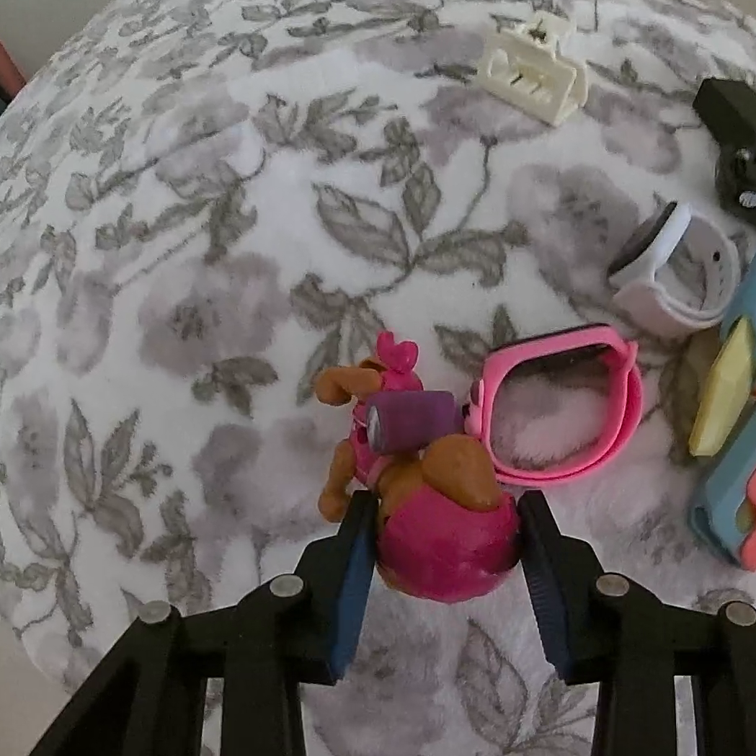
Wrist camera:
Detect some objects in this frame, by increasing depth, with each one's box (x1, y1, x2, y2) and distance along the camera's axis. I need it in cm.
1. pink wristband: [465, 324, 643, 486]; 14.2 cm
2. white smartwatch: [607, 203, 740, 337]; 16.8 cm
3. white plastic clip: [476, 12, 588, 125]; 17.1 cm

